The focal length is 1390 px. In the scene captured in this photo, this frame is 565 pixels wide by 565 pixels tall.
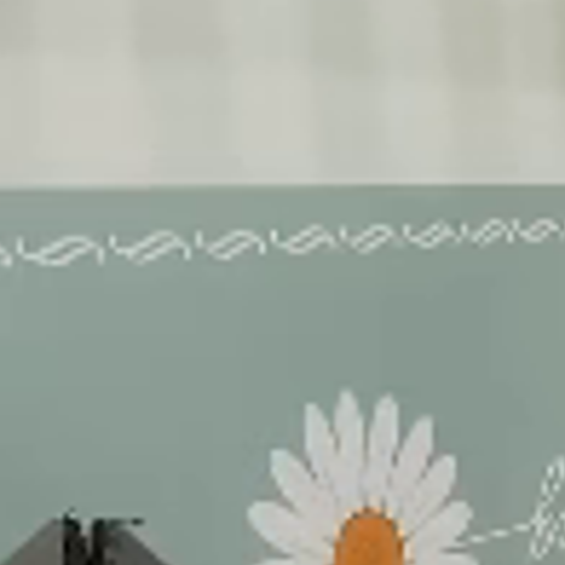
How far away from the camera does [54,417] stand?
393 mm

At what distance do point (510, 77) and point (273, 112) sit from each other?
13.9 centimetres

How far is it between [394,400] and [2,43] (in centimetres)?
19.5

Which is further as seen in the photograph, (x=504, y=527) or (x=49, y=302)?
(x=504, y=527)

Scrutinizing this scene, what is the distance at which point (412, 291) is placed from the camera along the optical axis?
51.6cm

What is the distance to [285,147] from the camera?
0.48 metres

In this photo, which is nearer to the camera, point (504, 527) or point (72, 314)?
point (72, 314)

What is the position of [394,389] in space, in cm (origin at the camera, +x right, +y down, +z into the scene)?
(4.0, 3.8, 50.2)

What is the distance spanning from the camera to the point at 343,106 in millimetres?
500

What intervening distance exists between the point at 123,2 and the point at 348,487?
179mm

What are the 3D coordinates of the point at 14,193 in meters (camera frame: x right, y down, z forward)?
(-0.076, -0.026, 0.393)

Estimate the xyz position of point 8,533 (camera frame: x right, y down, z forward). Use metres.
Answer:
(-0.075, 0.069, 0.376)

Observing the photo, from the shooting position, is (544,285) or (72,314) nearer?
(72,314)

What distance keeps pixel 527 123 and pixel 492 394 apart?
4.50 inches

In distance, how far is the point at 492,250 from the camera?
1.817 feet

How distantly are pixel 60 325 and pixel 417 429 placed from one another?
163mm

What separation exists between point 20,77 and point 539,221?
0.837 ft

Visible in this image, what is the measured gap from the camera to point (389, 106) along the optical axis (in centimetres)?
51.9

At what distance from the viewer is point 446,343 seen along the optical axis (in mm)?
526

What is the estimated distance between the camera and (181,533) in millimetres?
421

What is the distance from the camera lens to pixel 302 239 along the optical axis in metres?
0.48
